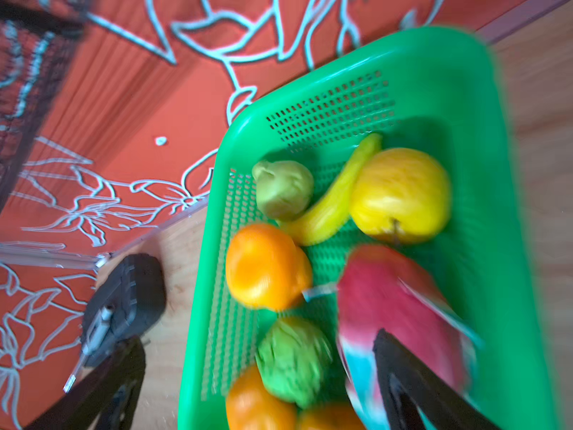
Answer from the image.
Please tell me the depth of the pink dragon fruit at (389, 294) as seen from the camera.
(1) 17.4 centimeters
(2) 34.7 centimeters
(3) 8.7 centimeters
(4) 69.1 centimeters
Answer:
1
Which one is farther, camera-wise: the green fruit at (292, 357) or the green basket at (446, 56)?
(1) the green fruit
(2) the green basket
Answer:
1
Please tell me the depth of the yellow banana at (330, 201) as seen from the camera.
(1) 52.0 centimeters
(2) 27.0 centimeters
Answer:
2
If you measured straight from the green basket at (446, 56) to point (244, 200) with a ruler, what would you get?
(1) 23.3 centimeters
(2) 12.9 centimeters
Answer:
1
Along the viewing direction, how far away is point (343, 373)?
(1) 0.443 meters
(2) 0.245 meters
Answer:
2
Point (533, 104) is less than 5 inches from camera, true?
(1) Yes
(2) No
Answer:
2
